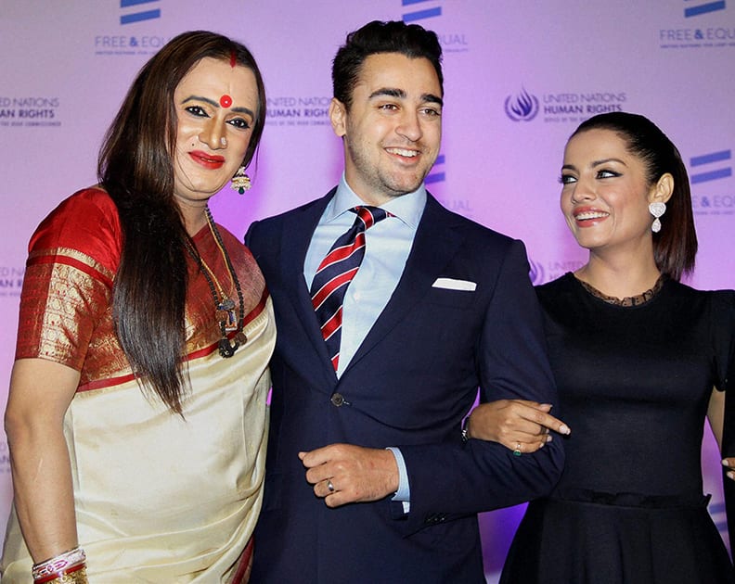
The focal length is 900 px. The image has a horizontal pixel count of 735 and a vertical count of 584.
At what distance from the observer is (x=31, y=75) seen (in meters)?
4.44

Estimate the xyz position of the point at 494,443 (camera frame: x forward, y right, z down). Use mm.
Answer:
(2133, 300, 360)

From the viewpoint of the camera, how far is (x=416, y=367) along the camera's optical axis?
7.06ft

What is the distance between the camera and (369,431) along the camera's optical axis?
6.95 ft

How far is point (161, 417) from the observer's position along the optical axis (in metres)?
1.92

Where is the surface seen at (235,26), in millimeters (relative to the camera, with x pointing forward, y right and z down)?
(4465, -656, -1319)

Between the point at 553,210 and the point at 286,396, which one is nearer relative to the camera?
the point at 286,396

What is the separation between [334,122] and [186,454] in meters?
1.10

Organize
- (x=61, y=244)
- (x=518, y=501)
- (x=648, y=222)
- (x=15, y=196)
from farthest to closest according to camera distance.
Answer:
(x=15, y=196), (x=648, y=222), (x=518, y=501), (x=61, y=244)

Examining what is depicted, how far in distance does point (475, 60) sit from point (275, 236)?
238 centimetres

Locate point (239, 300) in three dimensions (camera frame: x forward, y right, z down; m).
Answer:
(2.15, -0.30, 0.02)

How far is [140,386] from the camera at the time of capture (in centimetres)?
189

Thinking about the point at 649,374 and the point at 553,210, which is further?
the point at 553,210

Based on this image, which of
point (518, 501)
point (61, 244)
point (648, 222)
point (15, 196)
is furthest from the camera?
point (15, 196)

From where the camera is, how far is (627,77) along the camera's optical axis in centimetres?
453

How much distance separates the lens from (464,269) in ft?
7.34

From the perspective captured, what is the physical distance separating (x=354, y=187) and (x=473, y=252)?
0.41 m

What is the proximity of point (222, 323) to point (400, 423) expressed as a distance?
48cm

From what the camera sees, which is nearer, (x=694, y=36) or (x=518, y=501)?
(x=518, y=501)

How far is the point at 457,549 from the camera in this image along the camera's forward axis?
2.16 metres

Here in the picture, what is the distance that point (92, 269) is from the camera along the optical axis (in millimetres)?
1811

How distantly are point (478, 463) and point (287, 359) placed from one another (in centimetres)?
53

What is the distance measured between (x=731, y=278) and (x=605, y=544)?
2.50 meters
